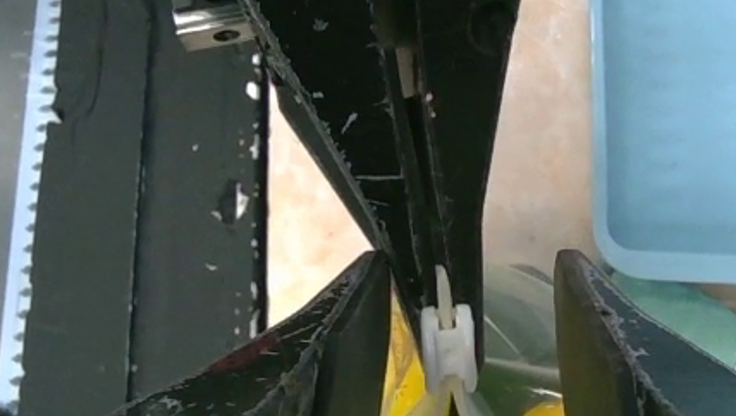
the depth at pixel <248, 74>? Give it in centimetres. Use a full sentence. Relative to the camera, pixel <248, 74> sits at a depth of 41.8 centimetres.
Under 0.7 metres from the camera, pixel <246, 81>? yes
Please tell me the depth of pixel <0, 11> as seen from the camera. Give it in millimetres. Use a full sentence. From where the picture was taken, pixel <0, 11> is about 452 millimetres away.
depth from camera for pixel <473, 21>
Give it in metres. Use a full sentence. The camera is separated from pixel <473, 21> by 0.119 metres.
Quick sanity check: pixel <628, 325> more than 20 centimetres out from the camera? no
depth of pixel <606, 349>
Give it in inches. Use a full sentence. From the viewpoint of this photo, pixel <606, 349> is 3.6 inches away.
